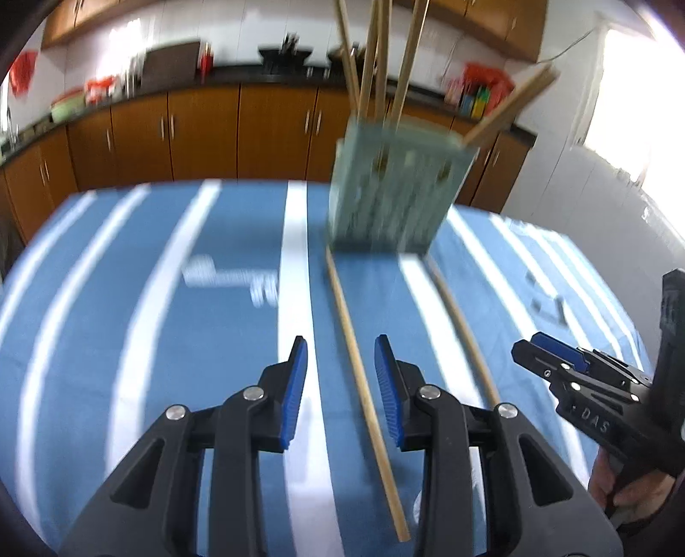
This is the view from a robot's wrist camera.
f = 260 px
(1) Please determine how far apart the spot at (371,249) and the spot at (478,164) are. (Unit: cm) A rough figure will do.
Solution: 164
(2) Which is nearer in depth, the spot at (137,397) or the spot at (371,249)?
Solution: spot at (137,397)
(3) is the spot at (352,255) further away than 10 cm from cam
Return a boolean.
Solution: True
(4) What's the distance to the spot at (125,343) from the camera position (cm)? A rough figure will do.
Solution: 16
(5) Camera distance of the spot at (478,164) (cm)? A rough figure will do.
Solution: 146
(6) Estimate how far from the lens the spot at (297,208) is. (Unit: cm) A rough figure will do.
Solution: 34
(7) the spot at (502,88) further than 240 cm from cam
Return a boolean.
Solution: False
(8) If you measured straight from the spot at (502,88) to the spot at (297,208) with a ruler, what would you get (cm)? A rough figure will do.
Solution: 194
